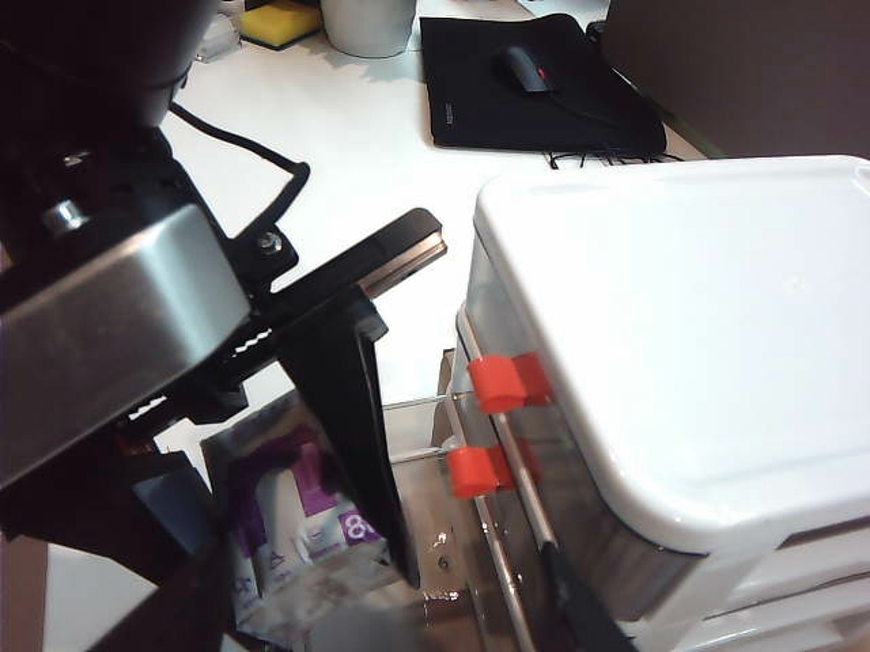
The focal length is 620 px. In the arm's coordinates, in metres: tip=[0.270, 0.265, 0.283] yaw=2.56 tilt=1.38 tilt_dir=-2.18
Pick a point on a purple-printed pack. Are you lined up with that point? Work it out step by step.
Purple-printed pack: at (294, 523)
Where the gripper would land if it went straight down: (376, 615)
Gap right in the image ≈ -0.024 m
Gap up in the image ≈ 0.045 m
Image right, in the arm's axes = (cos(yaw), sin(yaw)) = (cos(2.56), sin(2.56)) = (-0.836, 0.549)
Image up, in the arm's axes = (-sin(yaw), cos(yaw)) = (-0.549, -0.836)
Move = gap right × image right + gap up × image up = -0.024 × (-0.836, 0.549) + 0.045 × (-0.549, -0.836) = (-0.005, -0.051) m
Target = tip + move = (0.270, 0.265) + (-0.005, -0.051) = (0.265, 0.214) m
Distance to move = √((-0.005)² + (-0.051)²) = 0.051 m
Lined up (within 0.02 m)? 0.051 ≥ 0.02, so no
